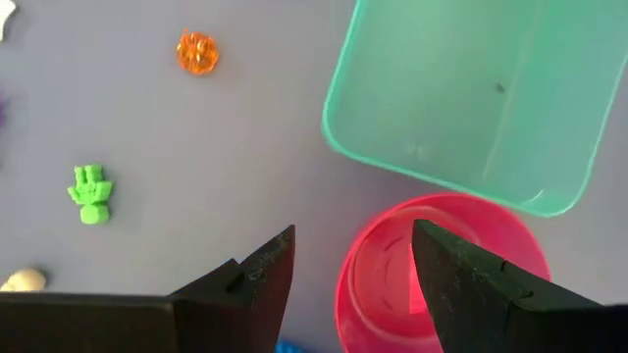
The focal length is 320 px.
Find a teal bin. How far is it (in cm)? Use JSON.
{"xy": [476, 79], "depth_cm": 20.9}
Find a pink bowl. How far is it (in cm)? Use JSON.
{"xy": [385, 324], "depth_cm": 20.8}
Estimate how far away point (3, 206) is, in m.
0.192
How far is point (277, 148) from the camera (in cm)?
20.2
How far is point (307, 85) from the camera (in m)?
0.201
